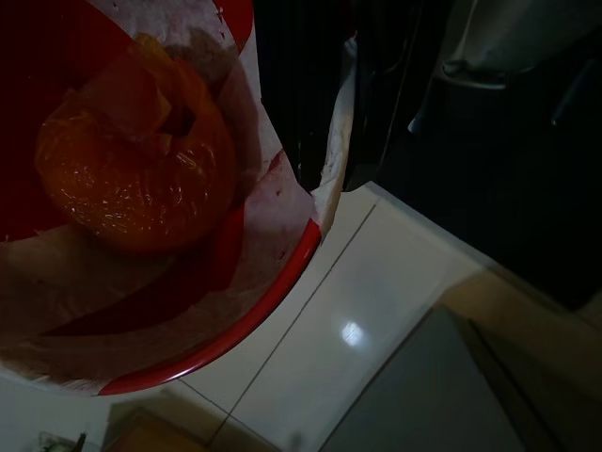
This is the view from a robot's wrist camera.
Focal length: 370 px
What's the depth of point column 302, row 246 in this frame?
Approximately 8.9 cm.
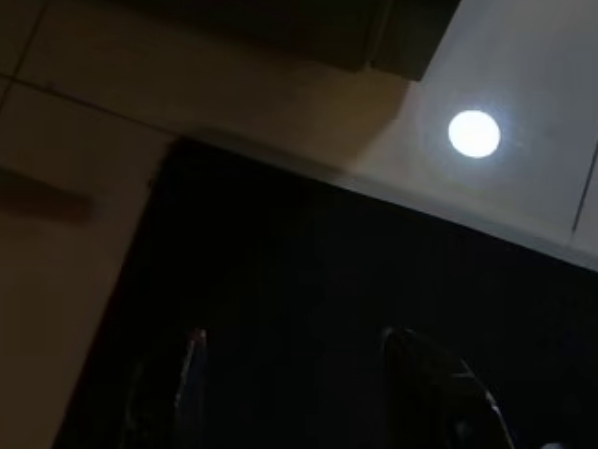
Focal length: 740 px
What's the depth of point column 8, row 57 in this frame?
Approximately 79.4 cm.
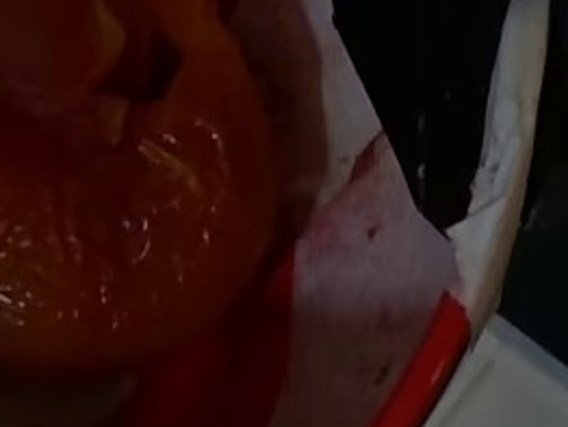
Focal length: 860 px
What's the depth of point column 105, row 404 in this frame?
Approximately 18.6 cm.
